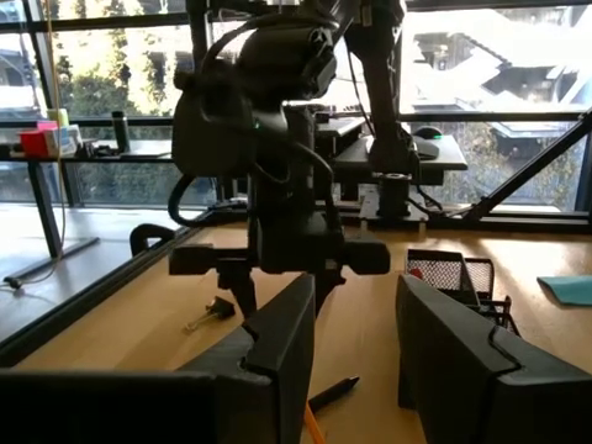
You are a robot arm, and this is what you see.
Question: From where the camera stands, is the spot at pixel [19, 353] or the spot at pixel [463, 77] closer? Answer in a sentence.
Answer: From the camera's viewpoint, the closer of the spot at pixel [19, 353] and the spot at pixel [463, 77] is the spot at pixel [19, 353].

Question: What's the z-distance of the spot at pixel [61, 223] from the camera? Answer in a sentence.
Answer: The estimated depth of the spot at pixel [61, 223] from the camera is 3.30 meters.

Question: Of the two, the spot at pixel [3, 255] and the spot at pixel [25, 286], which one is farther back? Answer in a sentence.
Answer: Between the spot at pixel [3, 255] and the spot at pixel [25, 286], the object deeper in the scene is the spot at pixel [3, 255].

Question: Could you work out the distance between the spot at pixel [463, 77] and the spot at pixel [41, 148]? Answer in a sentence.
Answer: A straight line from the spot at pixel [463, 77] to the spot at pixel [41, 148] would be 2.65 meters long.

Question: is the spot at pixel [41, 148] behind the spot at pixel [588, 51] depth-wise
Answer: No.

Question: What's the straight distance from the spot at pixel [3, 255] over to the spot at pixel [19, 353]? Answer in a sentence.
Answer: The spot at pixel [3, 255] and the spot at pixel [19, 353] sit about 3.08 meters from each other.

